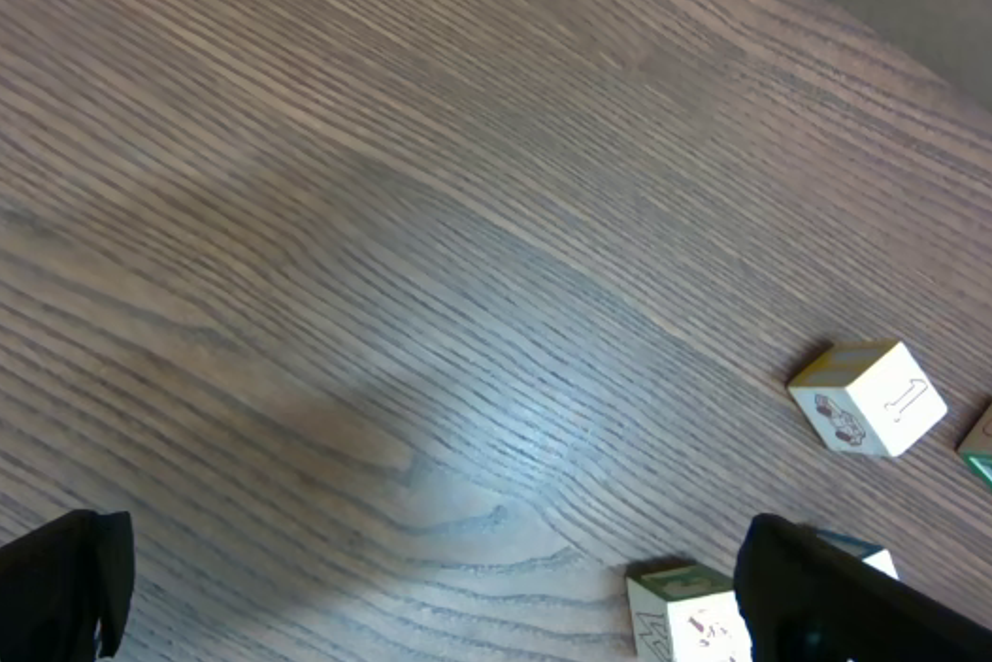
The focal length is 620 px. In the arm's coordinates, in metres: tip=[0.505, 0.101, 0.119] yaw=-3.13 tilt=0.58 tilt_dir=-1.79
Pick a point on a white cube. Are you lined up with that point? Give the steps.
White cube: pixel (864, 393)
Where the gripper would land: (357, 464)
Gap right in the image ~ 0.174 m
Gap up in the image ~ 0.027 m
Image right, in the arm's axes = (cos(yaw), sin(yaw)) = (cos(-3.13), sin(-3.13)) = (-1.000, -0.012)
Image up, in the arm's axes = (-sin(yaw), cos(yaw)) = (0.012, -1.000)
Move = gap right * image right + gap up * image up = 0.174 * (-1.000, -0.012) + 0.027 * (0.012, -1.000) = (-0.174, -0.029) m
New position = tip + move = (0.505, 0.101) + (-0.174, -0.029) = (0.331, 0.072) m
Length of the move = sqrt((-0.174)**2 + (-0.029)**2) = 0.176 m
Lined up (within 0.02 m)? 0.176 >= 0.02, so no
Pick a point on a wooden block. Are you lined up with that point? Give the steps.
Wooden block: pixel (693, 632)
Where the gripper would land: (357, 464)
Gap right in the image ~ 0.107 m
Gap up in the image ~ -0.051 m
Image right, in the arm's axes = (cos(yaw), sin(yaw)) = (cos(-3.13), sin(-3.13)) = (-1.000, -0.012)
Image up, in the arm's axes = (-sin(yaw), cos(yaw)) = (0.012, -1.000)
Move = gap right * image right + gap up * image up = 0.107 * (-1.000, -0.012) + (-0.051) * (0.012, -1.000) = (-0.108, 0.050) m
New position = tip + move = (0.505, 0.101) + (-0.108, 0.050) = (0.397, 0.151) m
Length of the move = sqrt((-0.108)**2 + 0.050**2) = 0.119 m
Lined up (within 0.02 m)? 0.119 >= 0.02, so no
